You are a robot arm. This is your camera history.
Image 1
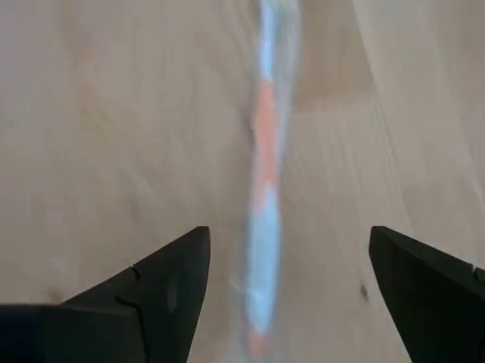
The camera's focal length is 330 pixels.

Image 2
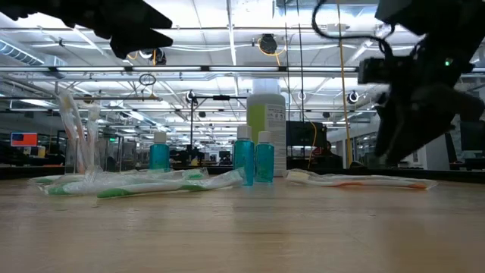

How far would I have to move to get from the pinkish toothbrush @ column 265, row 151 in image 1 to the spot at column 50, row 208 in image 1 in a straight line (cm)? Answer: 9.4 centimeters
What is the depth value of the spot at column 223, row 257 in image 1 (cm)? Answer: 14.4 centimeters
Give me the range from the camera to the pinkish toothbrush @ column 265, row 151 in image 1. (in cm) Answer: 15.3 centimeters
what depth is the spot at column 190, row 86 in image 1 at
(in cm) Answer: 15.1 centimeters
